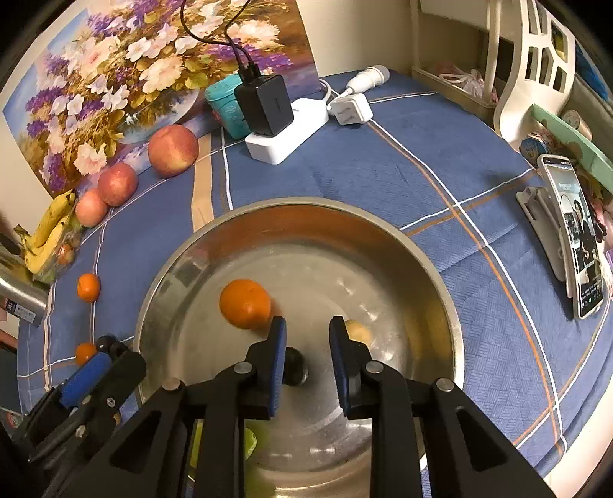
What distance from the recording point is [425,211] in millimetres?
183

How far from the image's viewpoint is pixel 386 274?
0.512 ft

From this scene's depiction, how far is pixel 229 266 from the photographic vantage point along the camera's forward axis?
0.191m

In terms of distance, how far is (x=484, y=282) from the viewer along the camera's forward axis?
0.146 m

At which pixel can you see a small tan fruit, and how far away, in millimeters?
(358, 331), 133 millimeters

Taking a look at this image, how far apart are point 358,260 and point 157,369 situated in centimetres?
18.1

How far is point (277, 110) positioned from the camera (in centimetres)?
20.9

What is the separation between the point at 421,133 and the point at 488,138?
4.51 inches

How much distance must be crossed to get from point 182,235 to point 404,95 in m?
0.390

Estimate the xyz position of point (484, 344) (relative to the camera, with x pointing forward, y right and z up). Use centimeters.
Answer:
(12.7, 13.0, -5.9)

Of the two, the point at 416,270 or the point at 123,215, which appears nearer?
the point at 416,270

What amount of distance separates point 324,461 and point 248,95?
31.3cm

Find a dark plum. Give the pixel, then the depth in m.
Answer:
[295,366], 0.133 m

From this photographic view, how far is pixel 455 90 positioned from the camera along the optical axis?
0.284m

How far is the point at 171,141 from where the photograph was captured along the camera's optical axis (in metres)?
0.244

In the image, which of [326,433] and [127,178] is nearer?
[326,433]

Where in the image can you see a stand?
(543, 231)

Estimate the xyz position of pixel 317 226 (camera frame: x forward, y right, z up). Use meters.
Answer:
(0.177, 0.009, 0.028)

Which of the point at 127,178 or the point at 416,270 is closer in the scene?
the point at 416,270

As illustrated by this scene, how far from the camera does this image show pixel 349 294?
0.541 ft

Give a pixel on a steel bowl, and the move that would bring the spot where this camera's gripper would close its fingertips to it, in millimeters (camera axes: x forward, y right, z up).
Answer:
(402, 268), offset (16, 63, 33)
